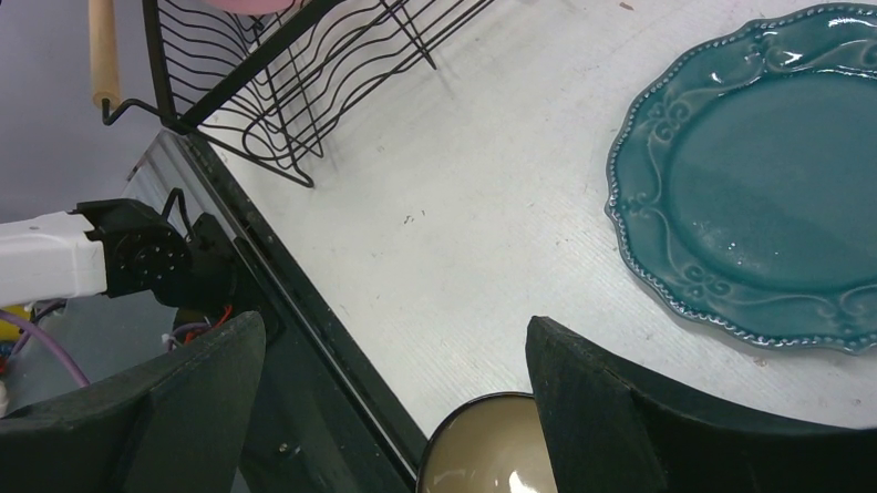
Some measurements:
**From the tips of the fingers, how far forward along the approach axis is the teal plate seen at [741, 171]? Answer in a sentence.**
In the pointing direction, the distance still to close between the jaws and the teal plate seen at [741, 171] is 15.0 cm.

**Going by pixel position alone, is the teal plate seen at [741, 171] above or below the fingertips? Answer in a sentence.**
The teal plate seen at [741, 171] appears above the fingertips in the frame.

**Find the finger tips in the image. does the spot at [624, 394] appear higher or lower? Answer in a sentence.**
The spot at [624, 394] is lower in the image.

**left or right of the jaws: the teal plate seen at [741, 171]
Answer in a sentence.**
From the hand's current position, the teal plate seen at [741, 171] is to the right.

